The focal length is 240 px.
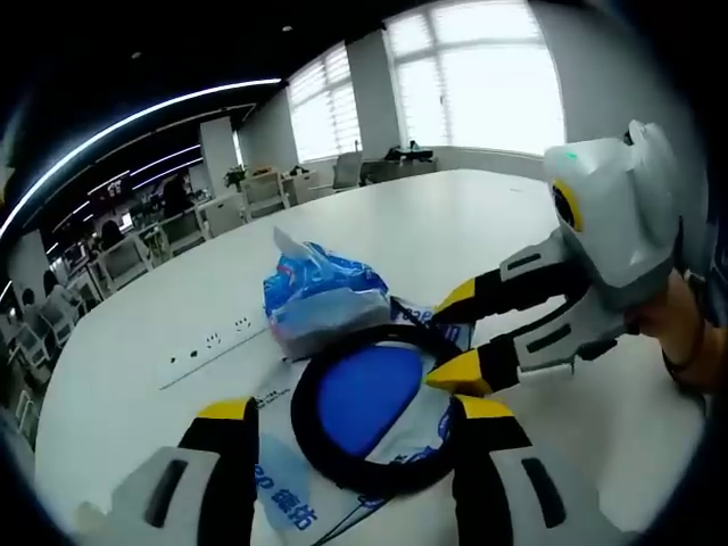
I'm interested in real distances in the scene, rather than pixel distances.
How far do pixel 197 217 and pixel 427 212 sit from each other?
240.1 cm

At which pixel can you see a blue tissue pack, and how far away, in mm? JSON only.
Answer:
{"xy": [321, 298], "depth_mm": 182}

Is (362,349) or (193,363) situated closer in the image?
(362,349)

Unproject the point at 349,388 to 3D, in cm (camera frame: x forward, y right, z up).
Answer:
(16.3, -0.7, -7.3)

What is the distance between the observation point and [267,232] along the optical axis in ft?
1.960

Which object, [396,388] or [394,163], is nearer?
[396,388]

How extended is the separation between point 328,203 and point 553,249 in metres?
0.766

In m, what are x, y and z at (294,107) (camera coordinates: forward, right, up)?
(3.556, -1.276, 3.503)

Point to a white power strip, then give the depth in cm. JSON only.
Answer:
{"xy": [211, 347], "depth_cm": 23.5}

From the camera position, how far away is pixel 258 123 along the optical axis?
169.38 inches

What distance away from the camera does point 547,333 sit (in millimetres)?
97

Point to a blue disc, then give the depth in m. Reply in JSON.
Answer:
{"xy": [370, 398], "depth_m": 0.155}

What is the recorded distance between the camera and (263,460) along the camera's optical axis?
11.1 centimetres

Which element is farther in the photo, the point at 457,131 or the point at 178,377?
the point at 457,131

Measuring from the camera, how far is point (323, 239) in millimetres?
475

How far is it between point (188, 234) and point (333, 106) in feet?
9.201

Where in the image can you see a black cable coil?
(309, 423)

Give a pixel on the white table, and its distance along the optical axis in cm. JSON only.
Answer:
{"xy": [478, 228], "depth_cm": 43.3}

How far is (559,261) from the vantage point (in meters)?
0.113

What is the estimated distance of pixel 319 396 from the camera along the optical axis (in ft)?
0.517

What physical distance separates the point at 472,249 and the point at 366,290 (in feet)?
0.796

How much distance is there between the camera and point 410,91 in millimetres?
1945
